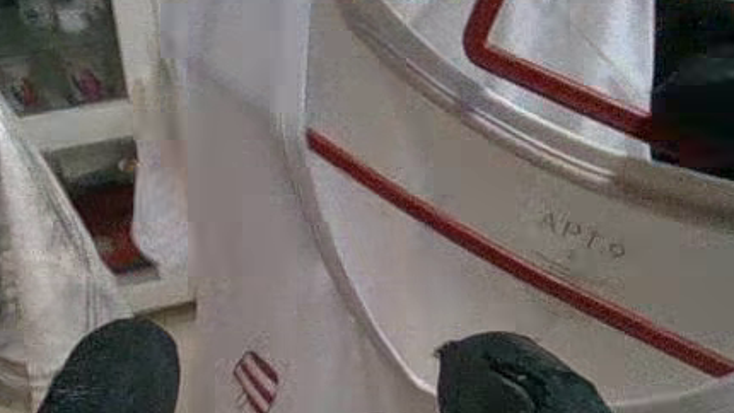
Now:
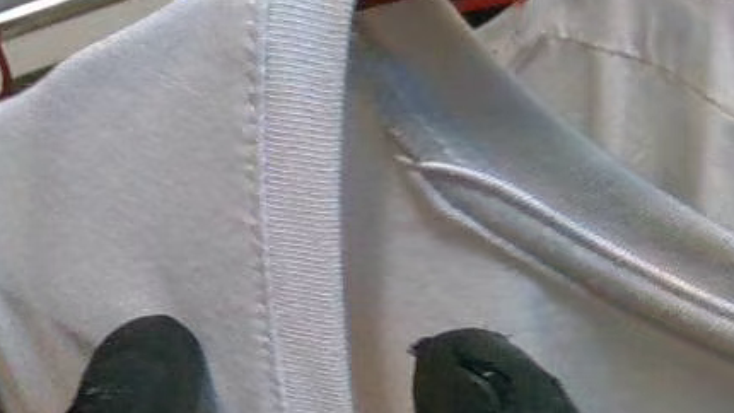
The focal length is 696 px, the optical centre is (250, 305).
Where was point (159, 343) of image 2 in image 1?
on the gripper
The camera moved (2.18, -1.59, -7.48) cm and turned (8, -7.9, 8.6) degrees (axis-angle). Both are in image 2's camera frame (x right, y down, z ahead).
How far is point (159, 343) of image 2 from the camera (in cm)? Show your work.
Same point in image 1: it moves with the camera, so can't triangulate
Depth by eye ≈ 8.8 cm
